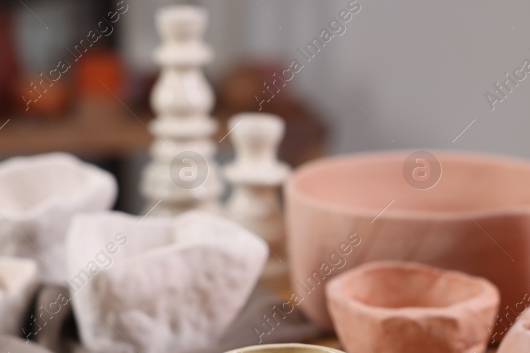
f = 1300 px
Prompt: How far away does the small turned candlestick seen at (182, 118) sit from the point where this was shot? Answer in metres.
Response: Approximately 1.066 m.

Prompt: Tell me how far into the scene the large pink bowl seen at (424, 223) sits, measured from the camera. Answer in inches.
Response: I'd say 34.6 in.

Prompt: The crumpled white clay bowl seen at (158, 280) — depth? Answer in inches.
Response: About 32.9 in from the camera.

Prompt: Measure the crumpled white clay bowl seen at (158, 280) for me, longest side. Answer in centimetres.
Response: About 13.0 cm.

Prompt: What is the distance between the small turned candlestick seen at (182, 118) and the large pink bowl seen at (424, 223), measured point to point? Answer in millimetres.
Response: Roughly 278 mm.

